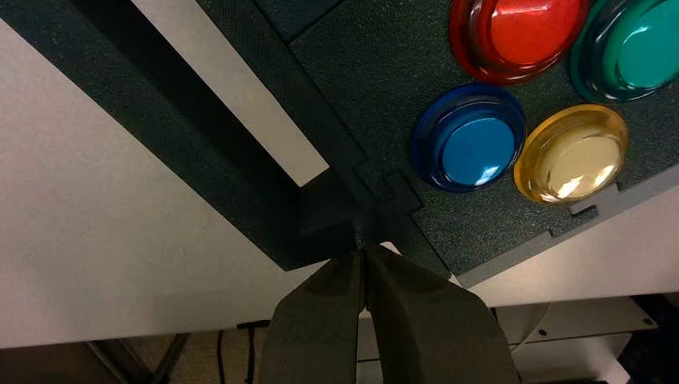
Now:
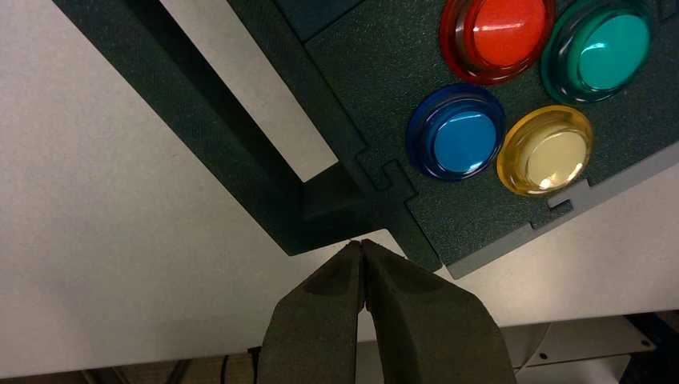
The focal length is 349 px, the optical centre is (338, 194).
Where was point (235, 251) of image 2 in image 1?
[219, 223]
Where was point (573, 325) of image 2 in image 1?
[575, 302]
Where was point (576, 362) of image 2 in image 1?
[575, 339]
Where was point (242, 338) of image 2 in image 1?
[232, 313]
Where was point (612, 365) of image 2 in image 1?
[612, 342]
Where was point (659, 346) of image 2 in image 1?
[660, 325]
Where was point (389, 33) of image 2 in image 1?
moved
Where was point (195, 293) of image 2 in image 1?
[178, 267]
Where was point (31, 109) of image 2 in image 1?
out of view
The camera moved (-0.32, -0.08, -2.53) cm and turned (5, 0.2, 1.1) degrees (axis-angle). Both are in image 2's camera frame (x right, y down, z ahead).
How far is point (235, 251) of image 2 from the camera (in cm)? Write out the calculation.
Same point in image 1: (219, 223)
Lens distortion: small
Corrected for the turn = (219, 223) rotated by (-5, -0.2, -1.1) degrees = (217, 256)
Disparity in x = 217 − 235 = -18 px
Pixels from centre = 217 − 338 = -121 px
Depth = (focal length × move right − pixels from centre × move ahead) ÷ disparity = (349 × (-0.32) − (-121) × (-2.53)) ÷ (-18) = (-111.68 − 306.13) ÷ (-18) = -417.81 ÷ (-18) = 23.2 cm
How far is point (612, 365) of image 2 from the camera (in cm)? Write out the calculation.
Same point in image 1: (612, 342)
Lens distortion: small
Corrected for the turn = (612, 342) rotated by (-5, -0.2, -1.1) degrees = (625, 373)
Disparity in x = 625 − 612 = 13 px
Pixels from centre = 625 − 338 = 287 px
Depth = (focal length × move right − pixels from centre × move ahead) ÷ disparity = (349 × (-0.32) − 287 × (-2.53)) ÷ 13 = (-111.68 − (-726.11)) ÷ 13 = 614.43 ÷ 13 = 47.3 cm
